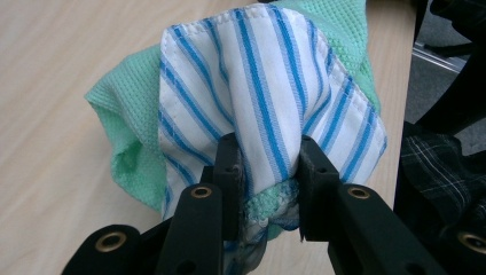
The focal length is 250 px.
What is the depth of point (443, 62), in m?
1.227
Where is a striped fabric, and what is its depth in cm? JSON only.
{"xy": [257, 83], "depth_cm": 8.7}
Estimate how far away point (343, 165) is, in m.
0.103
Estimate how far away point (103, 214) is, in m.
0.175
